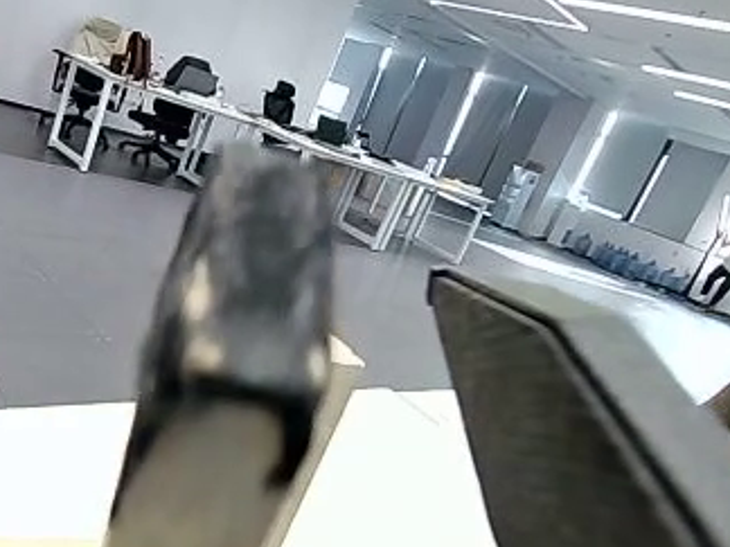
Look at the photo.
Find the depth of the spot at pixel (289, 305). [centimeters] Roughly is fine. That's 7 cm.
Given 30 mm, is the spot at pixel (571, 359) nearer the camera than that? no
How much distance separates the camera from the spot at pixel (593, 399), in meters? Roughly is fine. 0.07 m from the camera.
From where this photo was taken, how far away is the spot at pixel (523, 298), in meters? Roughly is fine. 0.08 m or so.
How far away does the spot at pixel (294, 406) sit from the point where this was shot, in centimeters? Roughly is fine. 7 cm from the camera.
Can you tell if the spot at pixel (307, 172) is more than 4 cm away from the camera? yes
